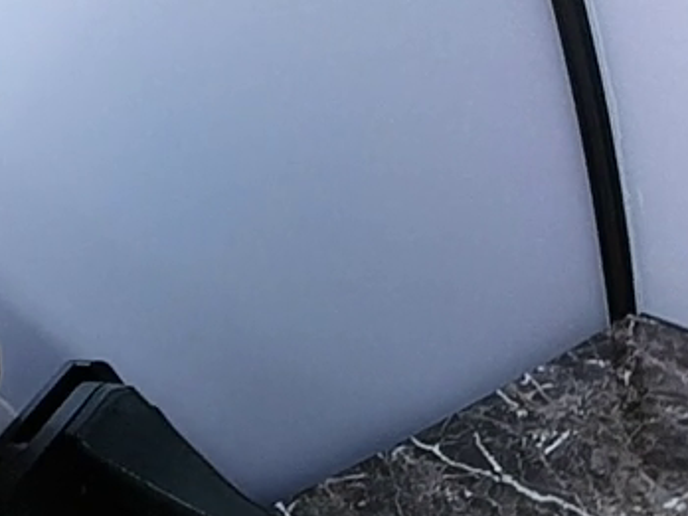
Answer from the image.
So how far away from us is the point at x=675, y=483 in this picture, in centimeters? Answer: Approximately 53 cm.
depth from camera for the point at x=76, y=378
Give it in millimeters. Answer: Approximately 167 mm.
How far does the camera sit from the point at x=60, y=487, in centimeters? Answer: Approximately 14 cm.
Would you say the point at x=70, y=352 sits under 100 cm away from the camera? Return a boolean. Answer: True
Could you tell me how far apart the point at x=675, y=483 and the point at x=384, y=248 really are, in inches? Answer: Approximately 15 in.
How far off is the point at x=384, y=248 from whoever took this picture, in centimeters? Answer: Approximately 73 cm.
